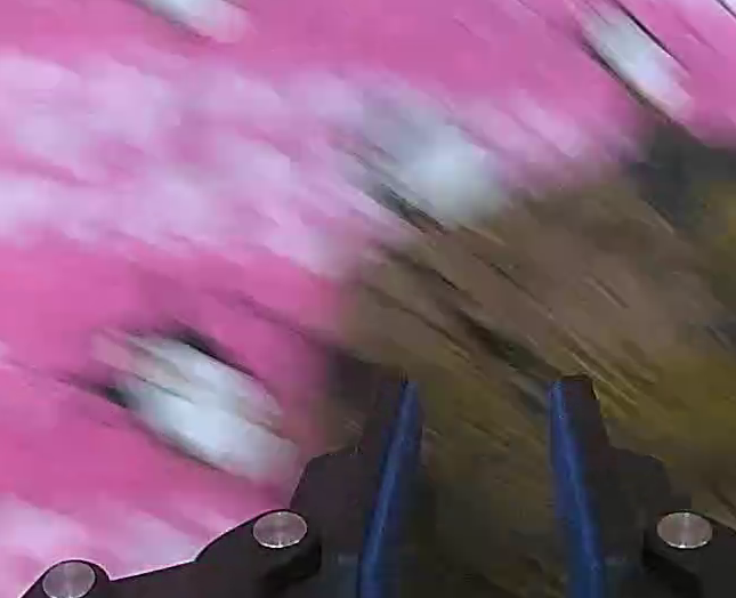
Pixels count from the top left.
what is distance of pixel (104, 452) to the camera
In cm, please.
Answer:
16.7 centimetres
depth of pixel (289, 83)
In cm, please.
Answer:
21.9 centimetres
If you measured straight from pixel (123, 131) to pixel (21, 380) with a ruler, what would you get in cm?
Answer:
8.0 centimetres
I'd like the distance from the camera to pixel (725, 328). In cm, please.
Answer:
22.4 centimetres
